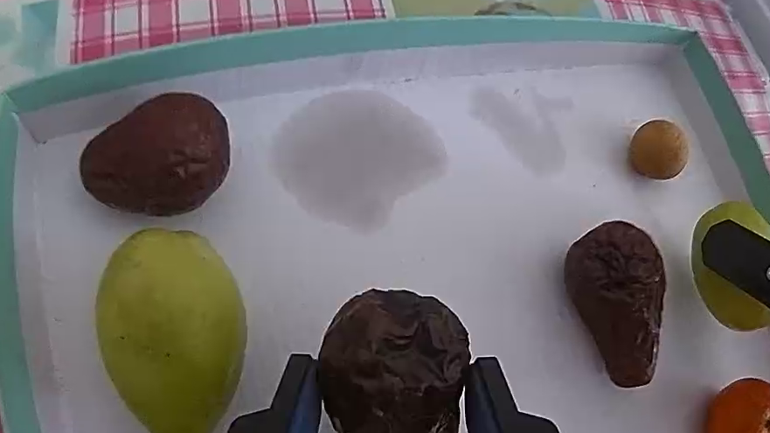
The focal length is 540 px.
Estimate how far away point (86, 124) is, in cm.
14.7
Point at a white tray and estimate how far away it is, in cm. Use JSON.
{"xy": [553, 68], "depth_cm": 21.4}
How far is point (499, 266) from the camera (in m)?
0.175
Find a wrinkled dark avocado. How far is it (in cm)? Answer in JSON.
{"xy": [393, 405], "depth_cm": 9.9}
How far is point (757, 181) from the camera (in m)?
0.203
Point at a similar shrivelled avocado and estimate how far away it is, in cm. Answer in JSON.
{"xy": [616, 313], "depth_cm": 15.6}
